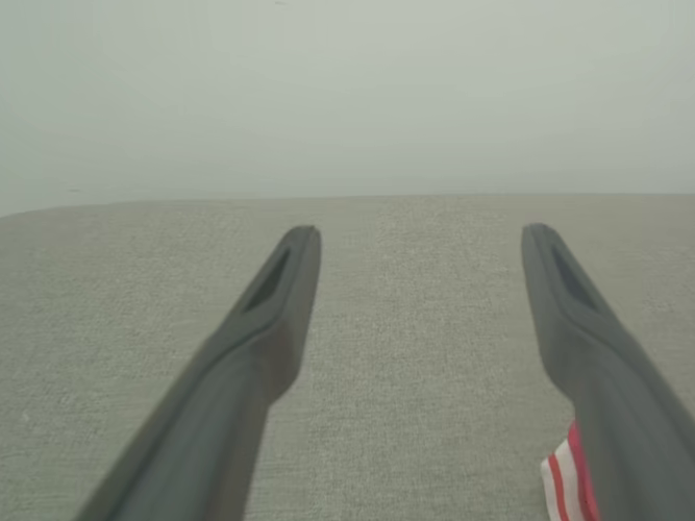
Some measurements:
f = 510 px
Operator: Distance of the spot at pixel [450, 53] from the lens?
Robot: The spot at pixel [450, 53] sits 22.6 inches from the camera.
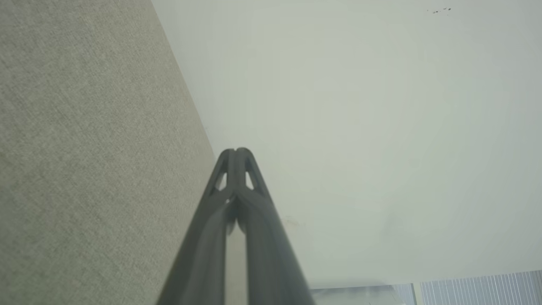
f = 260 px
Operator: Distance of the spot at pixel [205, 54] from the lens?
Robot: The spot at pixel [205, 54] sits 22.0 inches from the camera.
